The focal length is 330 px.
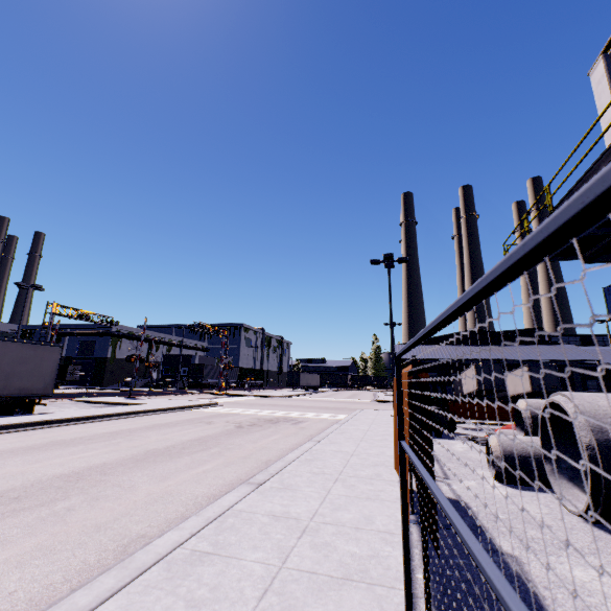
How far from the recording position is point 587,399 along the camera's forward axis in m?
5.81

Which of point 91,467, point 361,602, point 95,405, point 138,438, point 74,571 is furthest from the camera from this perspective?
point 95,405

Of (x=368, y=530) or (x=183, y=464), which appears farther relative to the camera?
(x=183, y=464)

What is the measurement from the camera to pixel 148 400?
2733cm

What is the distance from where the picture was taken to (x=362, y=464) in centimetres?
816

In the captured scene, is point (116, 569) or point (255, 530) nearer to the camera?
point (116, 569)

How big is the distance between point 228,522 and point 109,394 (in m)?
34.2

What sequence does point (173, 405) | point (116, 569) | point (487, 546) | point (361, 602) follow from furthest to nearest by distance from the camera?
point (173, 405), point (487, 546), point (116, 569), point (361, 602)

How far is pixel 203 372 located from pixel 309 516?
170 feet

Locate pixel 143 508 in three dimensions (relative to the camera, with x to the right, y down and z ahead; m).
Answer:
(-2.74, 3.43, 5.69)

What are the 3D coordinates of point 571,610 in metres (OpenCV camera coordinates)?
(2.52, 2.89, 3.31)

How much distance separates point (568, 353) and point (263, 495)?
52.4 metres

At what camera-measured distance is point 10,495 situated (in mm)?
6027

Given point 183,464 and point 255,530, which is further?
point 183,464

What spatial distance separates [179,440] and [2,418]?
8641 millimetres

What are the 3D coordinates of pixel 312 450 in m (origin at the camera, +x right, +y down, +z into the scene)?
(0.19, 4.10, 9.55)

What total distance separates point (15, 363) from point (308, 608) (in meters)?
19.5

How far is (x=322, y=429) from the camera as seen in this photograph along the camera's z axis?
1570cm

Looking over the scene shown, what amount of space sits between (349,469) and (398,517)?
8.93 feet

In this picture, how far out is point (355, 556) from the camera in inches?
152

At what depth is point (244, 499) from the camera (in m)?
5.49

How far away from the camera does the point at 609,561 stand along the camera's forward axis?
4272 mm

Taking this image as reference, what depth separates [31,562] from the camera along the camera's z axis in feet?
12.9
